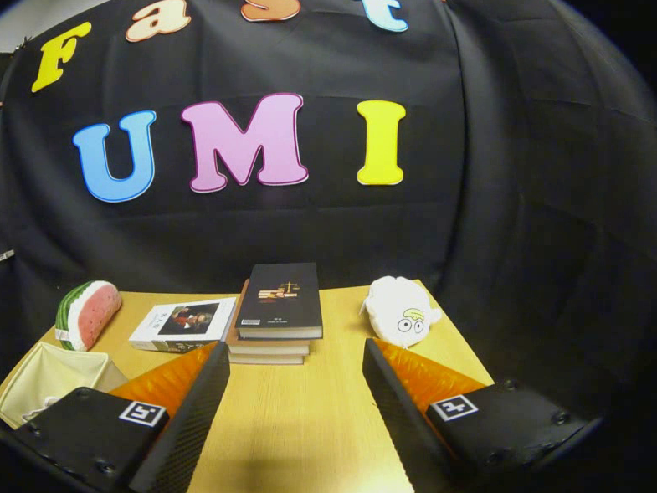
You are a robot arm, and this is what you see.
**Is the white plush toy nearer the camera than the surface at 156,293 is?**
Yep

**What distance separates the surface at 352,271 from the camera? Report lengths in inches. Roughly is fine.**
~38 inches

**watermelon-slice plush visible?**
Yep

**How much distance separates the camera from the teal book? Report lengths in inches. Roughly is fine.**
No teal book in view, so I can't say.

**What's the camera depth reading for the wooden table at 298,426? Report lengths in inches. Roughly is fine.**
~14 inches

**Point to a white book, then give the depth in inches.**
183,323, 21 inches

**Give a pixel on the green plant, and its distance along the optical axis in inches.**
I don't see any green plant in this image.

